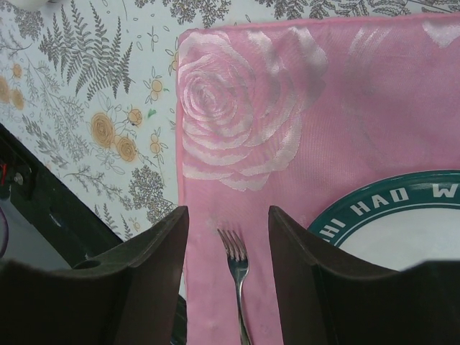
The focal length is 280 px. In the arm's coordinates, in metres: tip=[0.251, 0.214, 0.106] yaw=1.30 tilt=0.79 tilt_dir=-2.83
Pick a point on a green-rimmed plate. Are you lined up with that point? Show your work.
Green-rimmed plate: at (397, 223)
Where the gripper would land if lowered vertically: (281, 177)
Gap right in the picture: about 0.083 m
Gap up in the picture: about -0.021 m
Picture right, in the arm's axes = (cos(yaw), sin(yaw)) = (cos(1.30), sin(1.30)) = (0.267, 0.964)
Picture up, in the arm's axes = (-sin(yaw), cos(yaw)) = (-0.964, 0.267)
Move = gap right * picture right + gap up * picture up = 0.083 * (0.267, 0.964) + (-0.021) * (-0.964, 0.267) = (0.042, 0.074) m
Target = tip + move = (0.251, 0.214) + (0.042, 0.074) = (0.293, 0.288) m
Length of the move = sqrt(0.042^2 + 0.074^2) = 0.085 m
Lined up (within 0.02 m)? 0.085 >= 0.02, so no
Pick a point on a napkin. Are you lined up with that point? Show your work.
Napkin: at (300, 111)
Where the gripper would land if lowered vertically: (281, 177)
Gap right in the picture: about 0.013 m
Gap up in the picture: about 0.050 m
Picture right, in the arm's axes = (cos(yaw), sin(yaw)) = (cos(1.30), sin(1.30)) = (0.267, 0.964)
Picture up, in the arm's axes = (-sin(yaw), cos(yaw)) = (-0.964, 0.267)
Move = gap right * picture right + gap up * picture up = 0.013 * (0.267, 0.964) + 0.050 * (-0.964, 0.267) = (-0.045, 0.026) m
Target = tip + move = (0.251, 0.214) + (-0.045, 0.026) = (0.206, 0.240) m
Length of the move = sqrt((-0.045)^2 + 0.026^2) = 0.052 m
Lined up (within 0.02 m)? 0.052 >= 0.02, so no
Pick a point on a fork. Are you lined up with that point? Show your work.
Fork: at (237, 253)
Where the gripper would land if lowered vertically: (281, 177)
Gap right in the picture: about -0.040 m
Gap up in the picture: about -0.079 m
Picture right, in the arm's axes = (cos(yaw), sin(yaw)) = (cos(1.30), sin(1.30)) = (0.267, 0.964)
Picture up, in the arm's axes = (-sin(yaw), cos(yaw)) = (-0.964, 0.267)
Move = gap right * picture right + gap up * picture up = -0.040 * (0.267, 0.964) + (-0.079) * (-0.964, 0.267) = (0.065, -0.060) m
Target = tip + move = (0.251, 0.214) + (0.065, -0.060) = (0.316, 0.154) m
Length of the move = sqrt(0.065^2 + (-0.060)^2) = 0.088 m
Lined up (within 0.02 m)? 0.088 >= 0.02, so no
